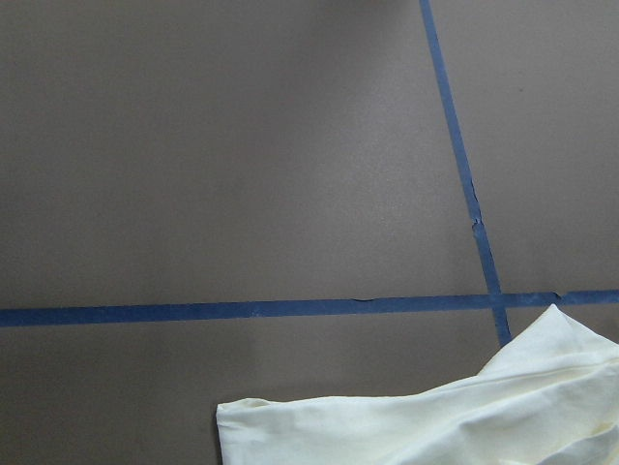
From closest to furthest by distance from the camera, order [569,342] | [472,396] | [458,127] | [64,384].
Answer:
[64,384] → [472,396] → [569,342] → [458,127]

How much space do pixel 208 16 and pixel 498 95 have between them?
25.2 cm

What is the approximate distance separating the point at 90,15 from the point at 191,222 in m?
0.193

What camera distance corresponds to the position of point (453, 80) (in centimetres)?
38.4

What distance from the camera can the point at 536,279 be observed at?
0.322 metres

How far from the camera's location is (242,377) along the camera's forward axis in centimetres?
26.2

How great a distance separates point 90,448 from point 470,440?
0.213 m

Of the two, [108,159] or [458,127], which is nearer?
[108,159]

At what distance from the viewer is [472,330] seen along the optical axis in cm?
29.7

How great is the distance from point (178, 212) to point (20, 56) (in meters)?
0.169

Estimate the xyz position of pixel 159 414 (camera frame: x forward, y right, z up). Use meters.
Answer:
(0.249, -0.084, -0.099)

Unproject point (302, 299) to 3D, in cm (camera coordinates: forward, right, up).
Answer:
(28.7, -0.5, -4.1)

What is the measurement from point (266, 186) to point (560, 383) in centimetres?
23.3

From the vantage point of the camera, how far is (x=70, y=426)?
23.9 centimetres

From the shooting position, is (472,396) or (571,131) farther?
(571,131)

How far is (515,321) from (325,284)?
0.434ft

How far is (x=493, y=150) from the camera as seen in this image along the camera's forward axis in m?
0.362

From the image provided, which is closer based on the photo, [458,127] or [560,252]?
[560,252]

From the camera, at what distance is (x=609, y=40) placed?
44.1 cm

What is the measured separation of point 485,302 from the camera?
30.8 centimetres

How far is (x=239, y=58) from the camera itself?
0.353 m

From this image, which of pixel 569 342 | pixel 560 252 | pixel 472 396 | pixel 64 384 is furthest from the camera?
pixel 560 252

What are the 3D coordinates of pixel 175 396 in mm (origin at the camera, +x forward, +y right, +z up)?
(254, -76, -91)
